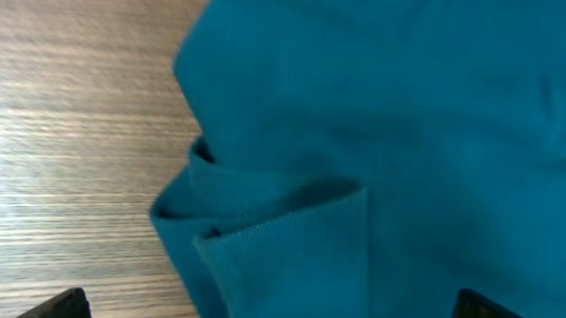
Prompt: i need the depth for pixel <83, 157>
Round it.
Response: 15 centimeters.

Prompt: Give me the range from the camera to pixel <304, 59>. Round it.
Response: 18 centimeters.

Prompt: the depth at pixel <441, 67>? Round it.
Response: 20 centimeters.

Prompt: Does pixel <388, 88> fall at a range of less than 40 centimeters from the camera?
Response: Yes.

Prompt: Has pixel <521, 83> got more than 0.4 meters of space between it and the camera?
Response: No.

